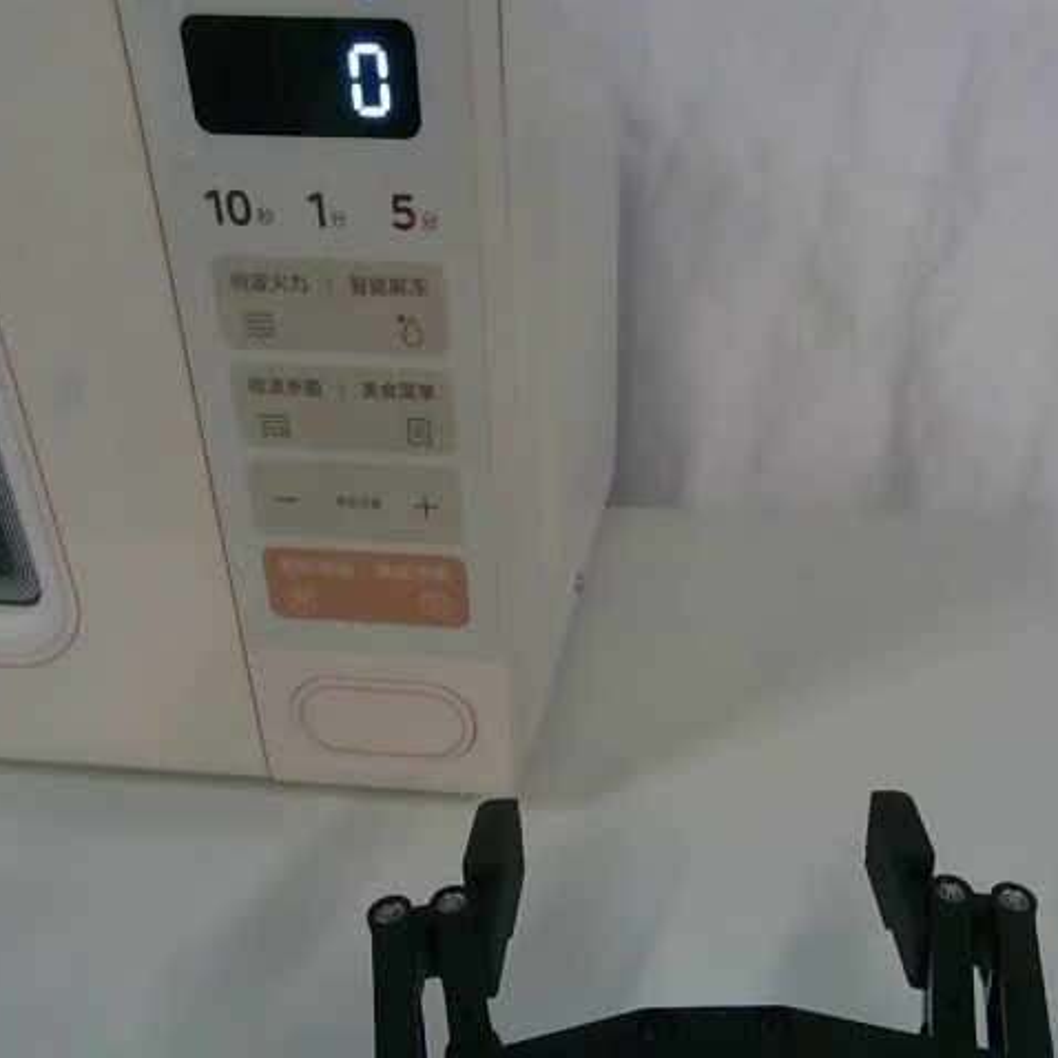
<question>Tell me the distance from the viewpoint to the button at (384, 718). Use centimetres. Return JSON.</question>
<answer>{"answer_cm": 26.8}</answer>
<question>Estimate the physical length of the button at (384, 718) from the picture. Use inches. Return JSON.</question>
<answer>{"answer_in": 2.2}</answer>
